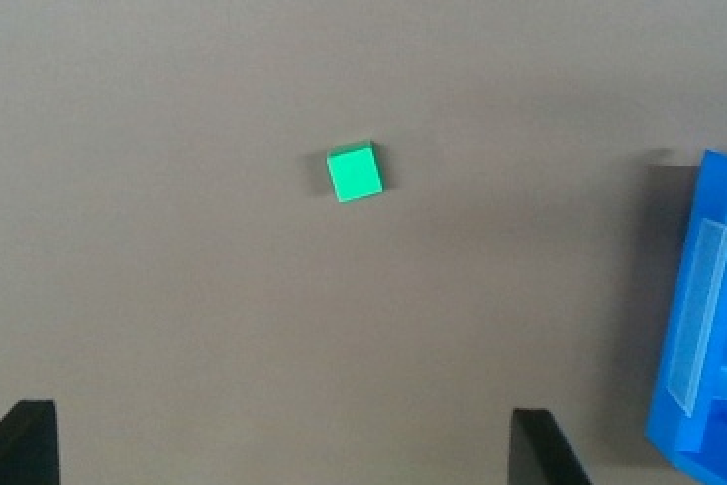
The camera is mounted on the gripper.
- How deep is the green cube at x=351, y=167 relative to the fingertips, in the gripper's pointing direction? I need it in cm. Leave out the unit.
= 43.1
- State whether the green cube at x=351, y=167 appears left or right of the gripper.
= right
